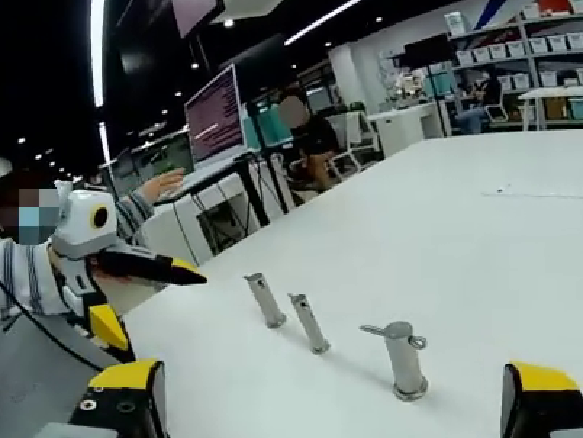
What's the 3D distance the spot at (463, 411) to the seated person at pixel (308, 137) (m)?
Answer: 2.4m
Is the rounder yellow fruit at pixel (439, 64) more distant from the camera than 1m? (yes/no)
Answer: Not in this picture
